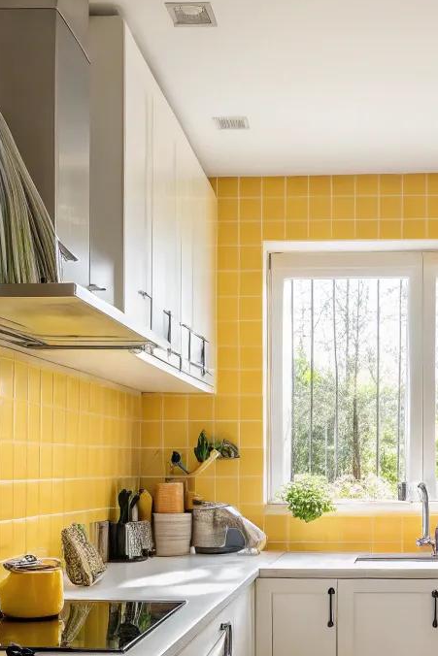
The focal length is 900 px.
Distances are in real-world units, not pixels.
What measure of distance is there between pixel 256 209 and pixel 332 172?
0.36 metres

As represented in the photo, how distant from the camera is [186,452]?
153 inches

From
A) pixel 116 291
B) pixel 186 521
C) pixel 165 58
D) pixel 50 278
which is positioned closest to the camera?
pixel 50 278

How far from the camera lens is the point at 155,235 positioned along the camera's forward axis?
2.76 m

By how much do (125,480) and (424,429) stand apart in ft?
4.36

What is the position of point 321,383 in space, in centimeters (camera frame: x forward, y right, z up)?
(406, 47, -26)

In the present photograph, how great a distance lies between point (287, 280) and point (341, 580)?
1.50 m

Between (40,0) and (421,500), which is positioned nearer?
(40,0)

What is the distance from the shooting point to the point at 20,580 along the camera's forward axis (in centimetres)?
200

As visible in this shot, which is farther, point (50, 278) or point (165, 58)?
point (165, 58)

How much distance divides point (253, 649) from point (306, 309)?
1615mm

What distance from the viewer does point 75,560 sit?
2.52 m

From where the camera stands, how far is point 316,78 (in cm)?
302

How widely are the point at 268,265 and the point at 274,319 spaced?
25 cm

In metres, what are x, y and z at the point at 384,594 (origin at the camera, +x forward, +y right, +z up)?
(3.14, 0.60, -0.97)

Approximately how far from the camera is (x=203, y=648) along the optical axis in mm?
2128

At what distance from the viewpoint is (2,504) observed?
7.73 feet

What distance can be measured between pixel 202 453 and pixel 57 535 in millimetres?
1133

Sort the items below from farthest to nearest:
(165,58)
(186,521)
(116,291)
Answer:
(186,521), (165,58), (116,291)

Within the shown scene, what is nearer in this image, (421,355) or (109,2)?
(109,2)

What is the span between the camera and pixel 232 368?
3930mm

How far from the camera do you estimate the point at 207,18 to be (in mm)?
2654

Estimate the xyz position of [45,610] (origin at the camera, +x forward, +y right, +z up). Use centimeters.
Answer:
(199, -39, -64)
